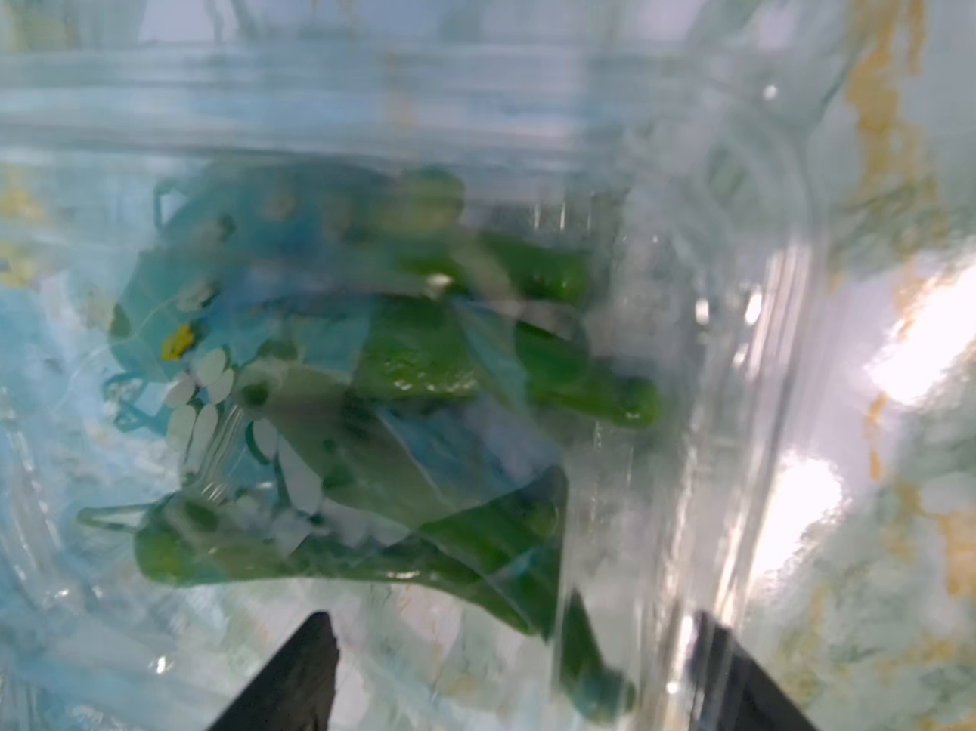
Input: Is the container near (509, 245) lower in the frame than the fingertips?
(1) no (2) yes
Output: 1
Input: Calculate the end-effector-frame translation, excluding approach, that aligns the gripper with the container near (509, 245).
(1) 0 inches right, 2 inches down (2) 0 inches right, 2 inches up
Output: 2
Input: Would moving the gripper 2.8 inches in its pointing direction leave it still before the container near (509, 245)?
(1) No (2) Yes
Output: 1
